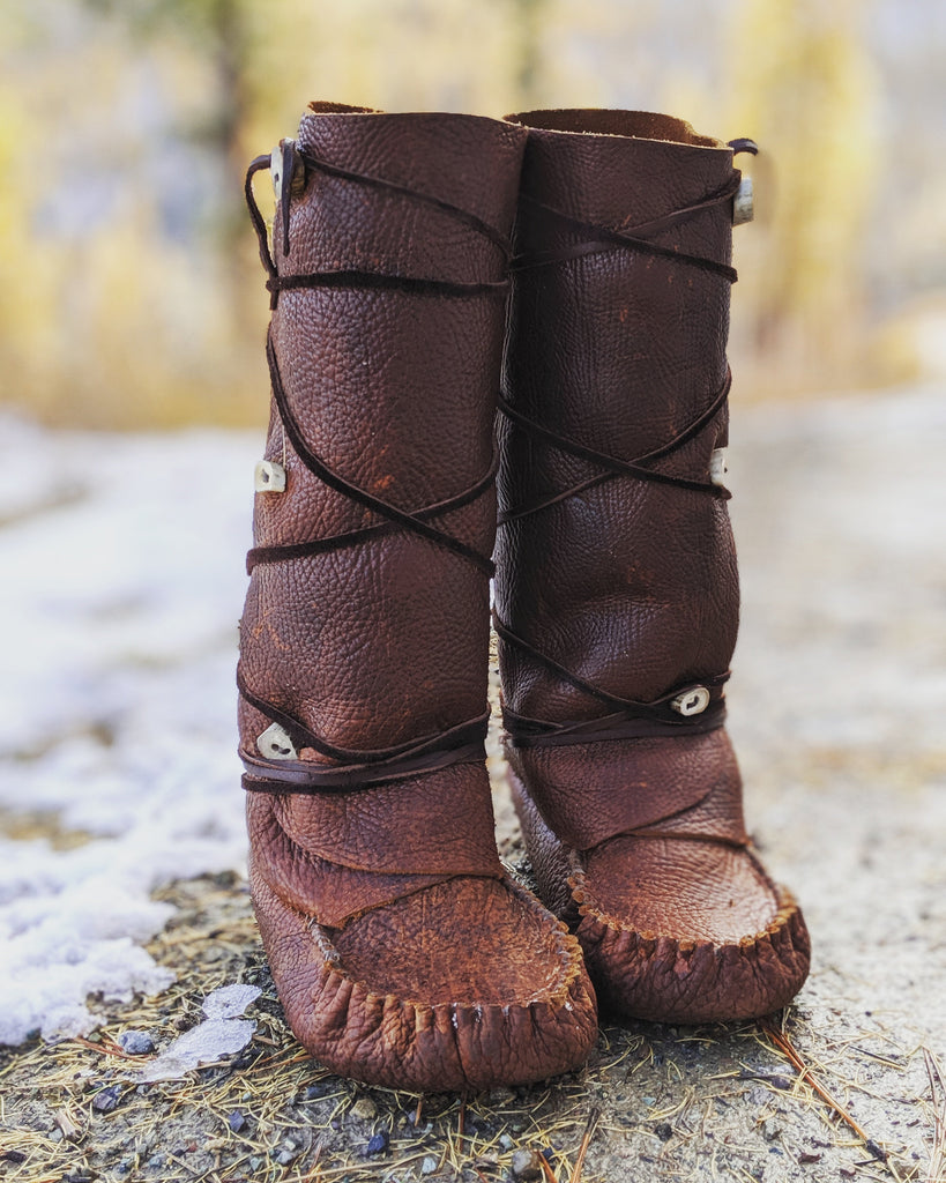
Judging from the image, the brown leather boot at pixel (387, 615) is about 38.8 cm long.
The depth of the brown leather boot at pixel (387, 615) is 60.3 cm.
